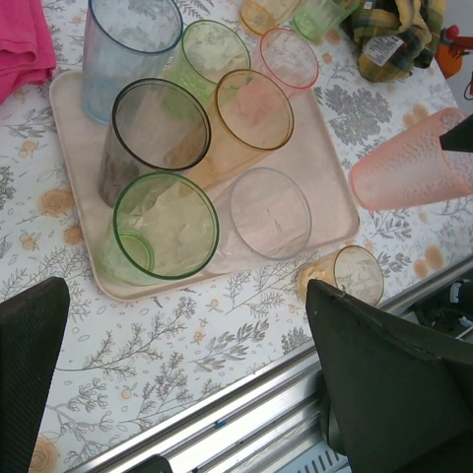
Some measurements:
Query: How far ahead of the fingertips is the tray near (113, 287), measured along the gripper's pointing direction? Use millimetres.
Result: The tray near (113, 287) is 136mm ahead.
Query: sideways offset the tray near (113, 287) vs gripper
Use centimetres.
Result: About 7.4cm to the left, I think.
